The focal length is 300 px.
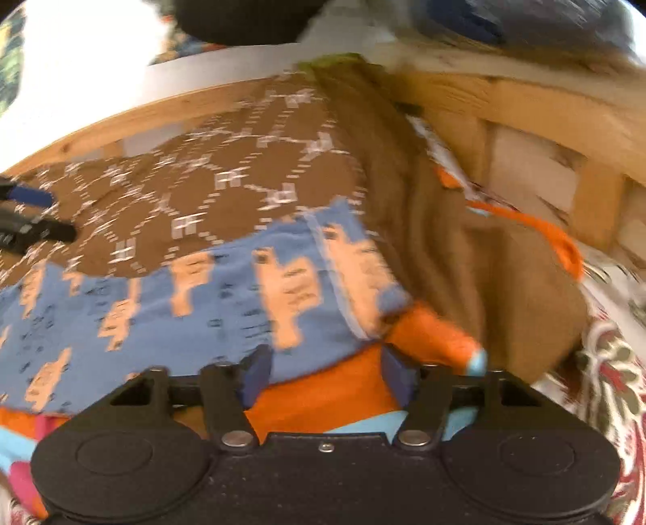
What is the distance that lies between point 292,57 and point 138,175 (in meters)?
0.382

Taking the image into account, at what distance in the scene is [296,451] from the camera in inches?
2.10

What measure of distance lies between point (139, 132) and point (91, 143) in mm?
111

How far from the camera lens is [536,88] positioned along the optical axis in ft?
0.617

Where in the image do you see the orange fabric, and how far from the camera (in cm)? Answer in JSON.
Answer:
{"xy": [323, 400], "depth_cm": 14.7}

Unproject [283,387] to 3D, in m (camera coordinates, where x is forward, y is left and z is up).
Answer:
(0.162, 0.025, -0.061)

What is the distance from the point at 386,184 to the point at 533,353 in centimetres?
20.4

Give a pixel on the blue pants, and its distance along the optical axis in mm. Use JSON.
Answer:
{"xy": [170, 307], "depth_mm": 234}

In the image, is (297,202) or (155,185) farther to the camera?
(155,185)

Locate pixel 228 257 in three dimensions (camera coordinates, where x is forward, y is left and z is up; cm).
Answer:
(25.5, 8.6, 1.9)

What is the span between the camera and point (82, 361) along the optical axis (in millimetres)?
203

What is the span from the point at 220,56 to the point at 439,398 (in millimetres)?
661

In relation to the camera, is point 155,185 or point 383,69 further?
point 383,69

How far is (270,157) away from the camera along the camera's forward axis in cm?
30.5

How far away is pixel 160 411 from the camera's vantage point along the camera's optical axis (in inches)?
2.40

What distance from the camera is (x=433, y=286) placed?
14.0 cm

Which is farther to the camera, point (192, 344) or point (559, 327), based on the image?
point (192, 344)

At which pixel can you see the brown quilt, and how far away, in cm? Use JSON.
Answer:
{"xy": [226, 178], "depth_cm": 30.4}

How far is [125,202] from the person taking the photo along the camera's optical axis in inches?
14.10

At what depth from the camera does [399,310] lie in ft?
0.561
